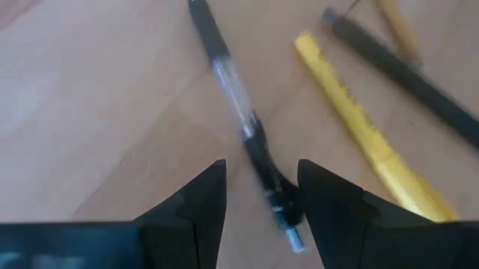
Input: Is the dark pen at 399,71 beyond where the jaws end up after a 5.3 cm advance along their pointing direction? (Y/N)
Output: N
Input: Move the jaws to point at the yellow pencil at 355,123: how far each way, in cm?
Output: right 4.4 cm, up 2.1 cm
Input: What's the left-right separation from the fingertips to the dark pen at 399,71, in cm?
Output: right 7.1 cm
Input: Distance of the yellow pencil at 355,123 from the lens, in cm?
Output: 11.2 cm
